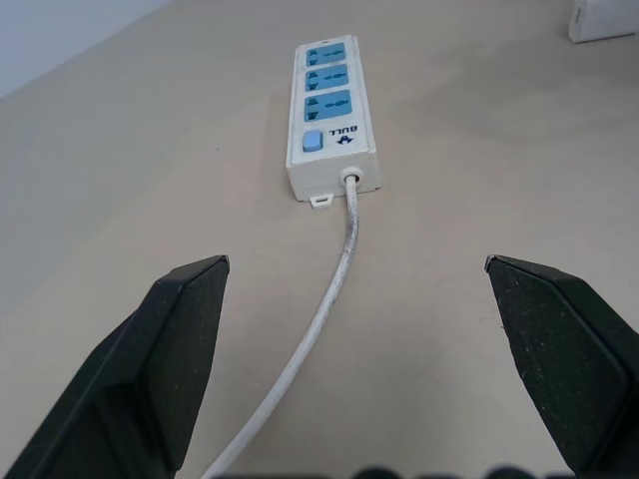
Range to the point at (590, 300) in centimetres? Reply in plain English. From the viewpoint of this photo, the point at (590, 300) is 7.1 cm away.
dist the point at (426, 376) to the point at (417, 377) in centimetres? Reply in plain English. In the real scene, the point at (426, 376) and the point at (417, 377) are separated by 0.4 cm, point to point.
How far off is the point at (590, 300) from the point at (299, 358) in centimetres? Reply in plain English. The direct distance between the point at (299, 358) and the point at (590, 300) works out to 12.8 cm.
how far is the point at (265, 163) from the point at (576, 452) in real life
Report lengths in centimetres. Reply in plain English. The estimated distance from the point at (265, 163) to the point at (576, 452) is 26.5 cm.
The point at (417, 377) — depth in centimetres? Reply in plain English. The distance from the camera to the point at (417, 377) is 17.2 cm.
Need the farther of the point at (576, 452) and the point at (299, 358) from the camera. Reply in plain English. Between the point at (576, 452) and the point at (299, 358), the one lying at greater depth is the point at (299, 358).
Guess how far the point at (265, 163) is from the lens. Report lengths in centimetres. Reply in plain English. The depth of the point at (265, 163) is 29.9 cm.
Of the point at (426, 376) and the point at (267, 161), is the latter farther from the camera? yep
